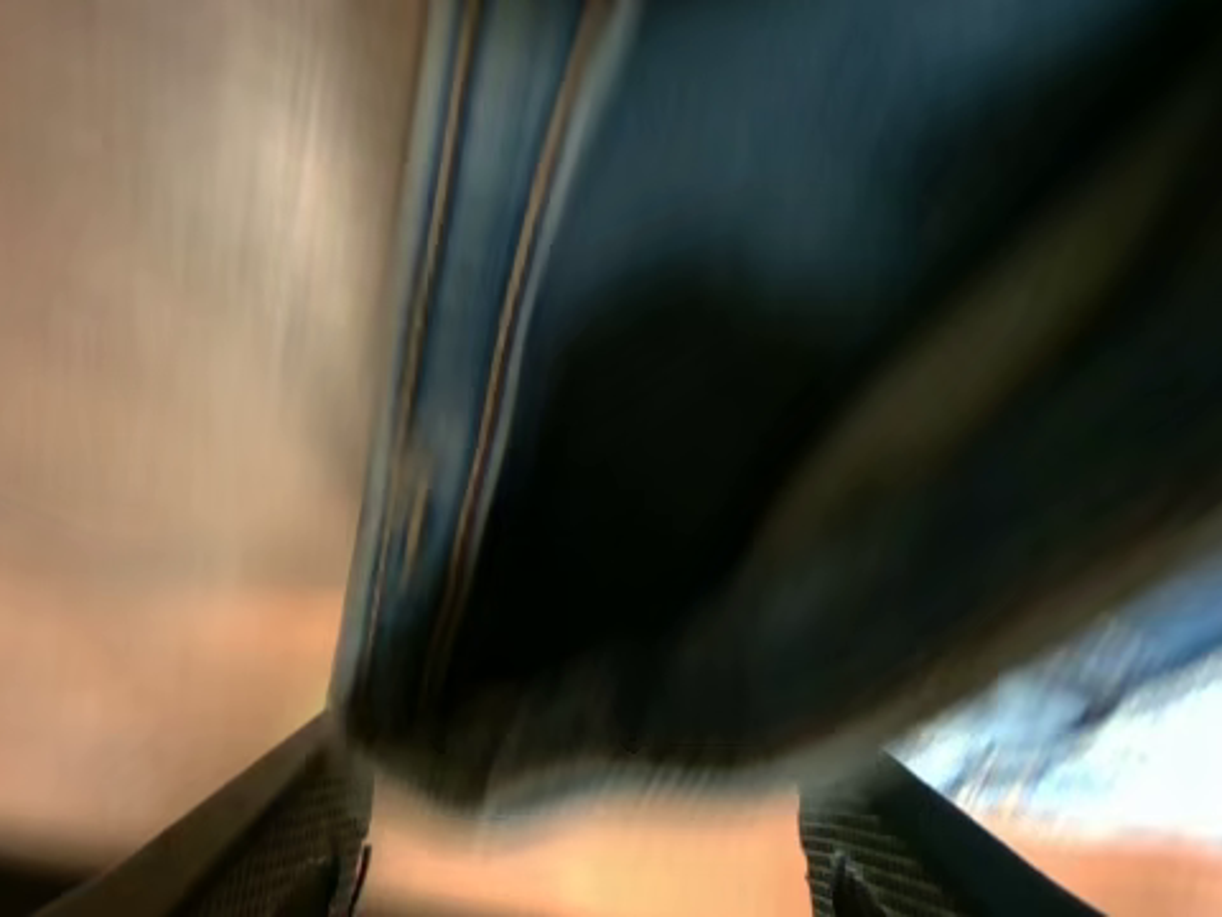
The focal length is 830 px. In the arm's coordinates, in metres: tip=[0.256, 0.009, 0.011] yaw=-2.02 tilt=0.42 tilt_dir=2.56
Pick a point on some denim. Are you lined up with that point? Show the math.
Denim: at (899, 304)
Spot straight below the gripper: (595, 642)
Offset right in the picture ≈ 0.022 m
Offset up in the picture ≈ 0.053 m
Picture right, in the arm's axes = (cos(yaw), sin(yaw)) = (cos(-2.02), sin(-2.02)) = (-0.434, -0.901)
Picture up, in the arm's axes = (-sin(yaw), cos(yaw)) = (0.901, -0.434)
Move = offset right * picture right + offset up * picture up = 0.022 * (-0.434, -0.901) + 0.053 * (0.901, -0.434) = (0.038, -0.043) m
Target = tip + move = (0.256, 0.009) + (0.038, -0.043) = (0.294, -0.034) m
Length of the move = sqrt(0.038^2 + (-0.043)^2) = 0.057 m
Lined up (within 0.02 m)? 0.057 >= 0.02, so no
